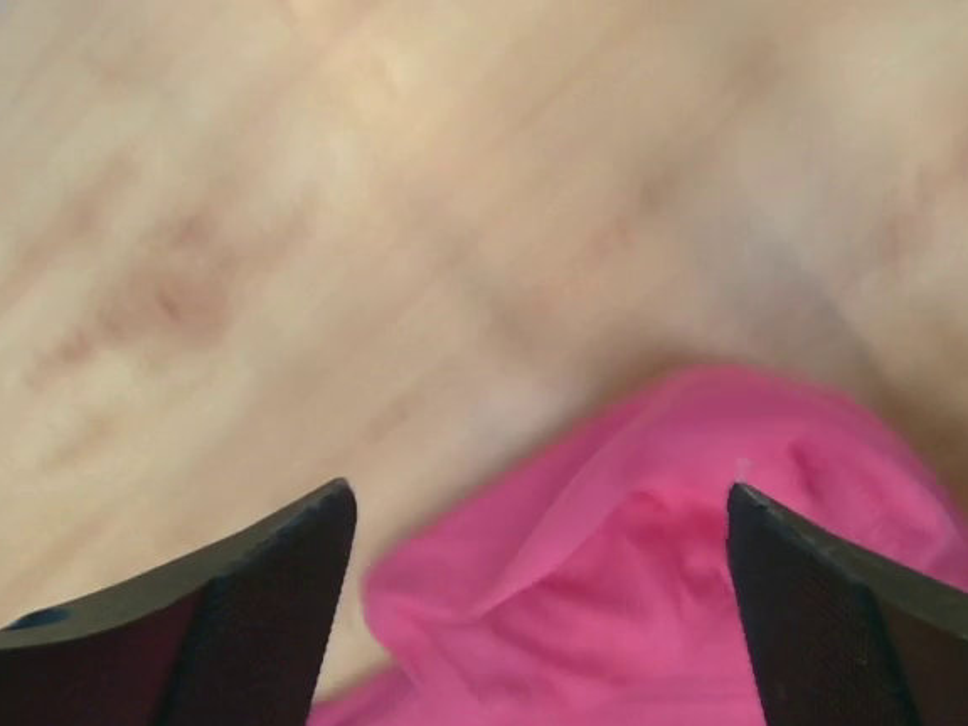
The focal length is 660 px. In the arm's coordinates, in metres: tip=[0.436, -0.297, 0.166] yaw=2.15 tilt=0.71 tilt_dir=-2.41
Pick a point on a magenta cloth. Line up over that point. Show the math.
Magenta cloth: pixel (559, 630)
Spot straight below the gripper: (583, 403)
Gap right in the picture ≈ -0.007 m
Gap up in the picture ≈ -0.100 m
Picture right, in the arm's axes = (cos(yaw), sin(yaw)) = (cos(2.15), sin(2.15)) = (-0.547, 0.837)
Picture up, in the arm's axes = (-sin(yaw), cos(yaw)) = (-0.837, -0.547)
Move = gap right × picture right + gap up × picture up = -0.007 × (-0.547, 0.837) + (-0.100) × (-0.837, -0.547) = (0.088, 0.049) m
New position = tip + move = (0.436, -0.297) + (0.088, 0.049) = (0.524, -0.248) m
Length of the move = √(0.088² + 0.049²) = 0.101 m
Lined up to begin with (within 0.02 m)? 0.101 ≥ 0.02, so no
